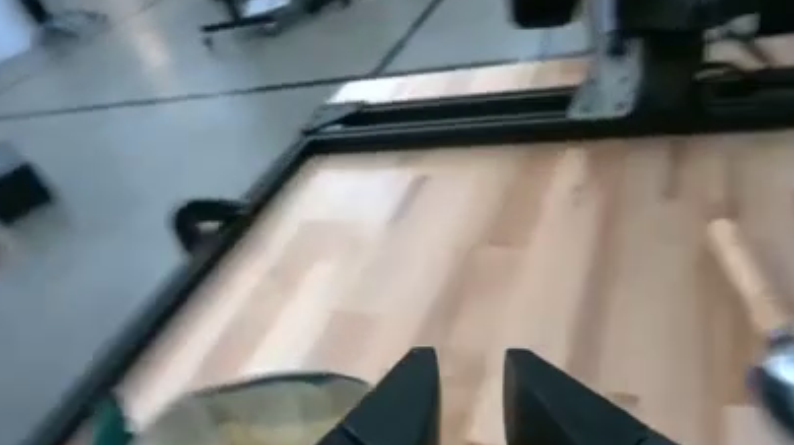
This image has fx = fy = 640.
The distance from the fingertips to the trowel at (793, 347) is 0.301 m.
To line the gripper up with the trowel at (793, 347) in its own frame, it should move 0.192 m right and 0.102 m down.
